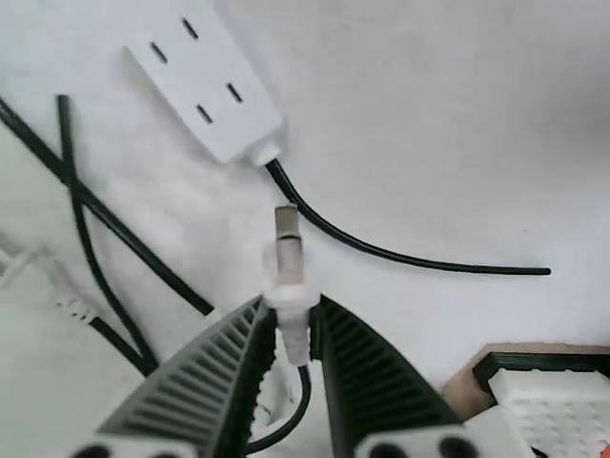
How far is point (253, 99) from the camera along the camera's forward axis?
14.1 cm

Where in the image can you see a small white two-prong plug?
[285, 268]

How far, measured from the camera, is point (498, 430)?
0.612 ft

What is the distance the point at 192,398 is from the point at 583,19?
168mm

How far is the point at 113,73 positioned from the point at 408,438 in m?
0.148

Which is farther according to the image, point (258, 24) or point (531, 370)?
point (531, 370)

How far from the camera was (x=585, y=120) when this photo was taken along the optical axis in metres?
0.159

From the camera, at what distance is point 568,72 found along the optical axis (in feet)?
0.500

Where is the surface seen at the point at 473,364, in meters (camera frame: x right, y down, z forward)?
(0.079, 0.063, 0.203)

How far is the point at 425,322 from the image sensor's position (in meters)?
0.193

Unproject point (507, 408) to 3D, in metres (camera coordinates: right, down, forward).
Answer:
(0.088, 0.078, 0.188)

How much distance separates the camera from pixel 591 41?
0.148 meters

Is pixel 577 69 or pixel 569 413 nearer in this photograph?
pixel 577 69

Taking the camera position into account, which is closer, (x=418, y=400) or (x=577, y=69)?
(x=418, y=400)

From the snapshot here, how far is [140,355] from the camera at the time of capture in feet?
0.658

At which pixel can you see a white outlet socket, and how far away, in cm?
(205,81), 13.6 cm

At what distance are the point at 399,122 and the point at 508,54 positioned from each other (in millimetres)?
42

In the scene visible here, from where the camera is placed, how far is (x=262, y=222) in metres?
0.174

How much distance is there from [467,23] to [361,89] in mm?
41
